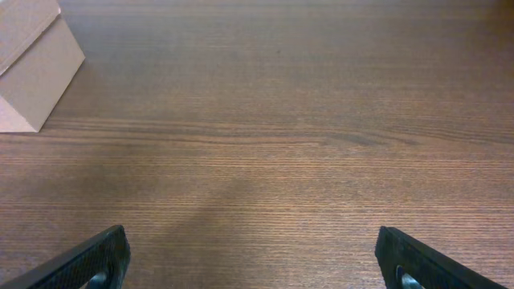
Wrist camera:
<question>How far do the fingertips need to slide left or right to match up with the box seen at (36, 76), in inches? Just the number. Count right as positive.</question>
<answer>-8.9</answer>
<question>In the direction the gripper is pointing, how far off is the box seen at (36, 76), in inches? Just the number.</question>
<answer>7.8</answer>
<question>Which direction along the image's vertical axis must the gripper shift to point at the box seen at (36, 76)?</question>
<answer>up</answer>
